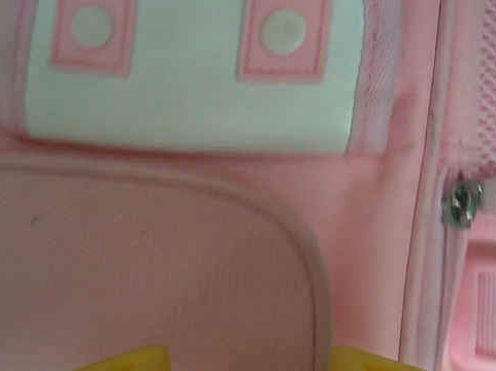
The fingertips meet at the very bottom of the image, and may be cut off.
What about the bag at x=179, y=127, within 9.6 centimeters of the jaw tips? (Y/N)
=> Y.
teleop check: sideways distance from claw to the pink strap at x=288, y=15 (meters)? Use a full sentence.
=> In the left-right direction, the pink strap at x=288, y=15 is displaced from the claw by 0.010 meters right.
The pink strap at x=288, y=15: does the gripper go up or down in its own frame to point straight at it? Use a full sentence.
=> For pointing at the pink strap at x=288, y=15, the required vertical shift in the tool frame is up.
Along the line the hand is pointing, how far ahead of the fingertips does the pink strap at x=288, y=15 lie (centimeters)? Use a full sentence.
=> The remaining forward travel before the fingers are even with the pink strap at x=288, y=15 is 5.5 centimeters.
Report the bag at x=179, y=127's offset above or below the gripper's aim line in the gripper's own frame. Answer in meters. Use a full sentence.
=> The up/down move of the end effector in its own frame that lines it up with the bag at x=179, y=127 is 0.043 meters up.
